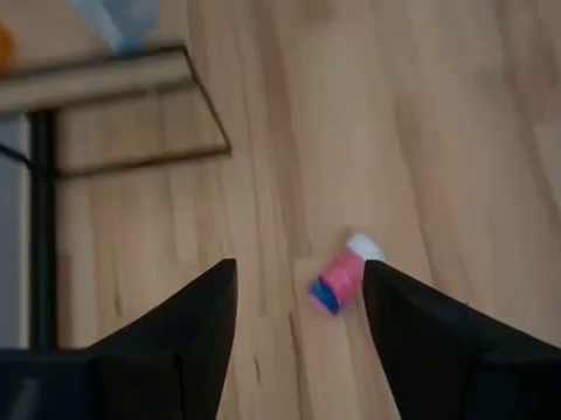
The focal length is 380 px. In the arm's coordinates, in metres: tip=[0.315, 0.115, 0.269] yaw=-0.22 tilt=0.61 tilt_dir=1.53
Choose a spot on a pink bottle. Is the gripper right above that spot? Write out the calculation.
Pink bottle: pixel (334, 286)
Going straight down, the gripper lands at: (319, 301)
Gap right in the image ≈ 0.013 m
Gap up in the image ≈ 0.013 m
Image right, in the arm's axes = (cos(yaw), sin(yaw)) = (cos(-0.22), sin(-0.22)) = (0.976, -0.218)
Image up, in the arm's axes = (-sin(yaw), cos(yaw)) = (0.218, 0.976)
Move = gap right × image right + gap up × image up = 0.013 × (0.976, -0.218) + 0.013 × (0.218, 0.976) = (0.016, 0.010) m
Goal = tip + move = (0.315, 0.115) + (0.016, 0.010) = (0.331, 0.125) m
Distance to move = √(0.016² + 0.010²) = 0.019 m
Lined up (within 0.02 m)? 0.019 < 0.02, so yes
